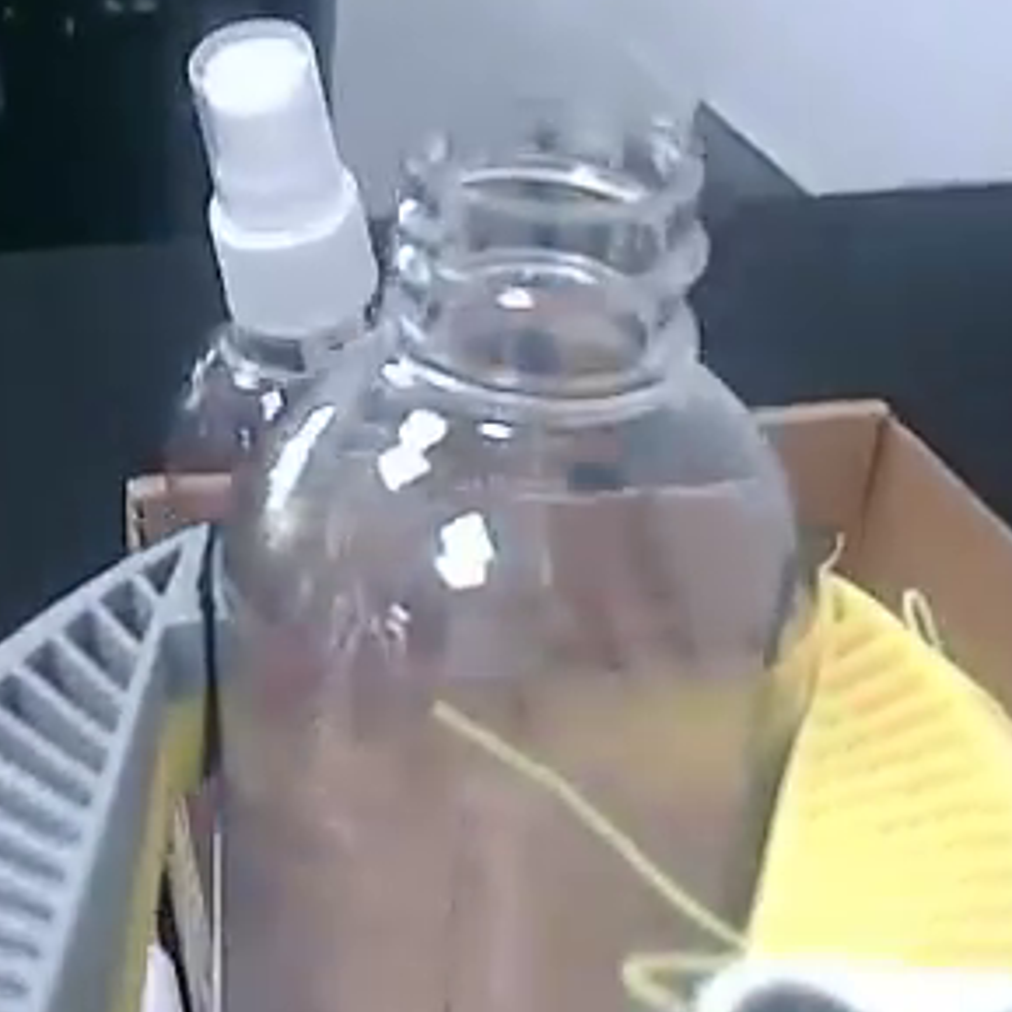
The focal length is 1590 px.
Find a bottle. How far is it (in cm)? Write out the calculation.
Location: (513, 590)
Opposite edges: (225, 625), (803, 625)
Apparent span = 803 - 225 = 578 px
Actual span: about 3.8 cm
Depth = focal length * actual span / apparent span = 1590 * 3.8 / 578 = 10.5 cm
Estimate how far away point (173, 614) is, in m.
0.11
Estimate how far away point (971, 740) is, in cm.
9.8
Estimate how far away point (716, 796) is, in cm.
10.0
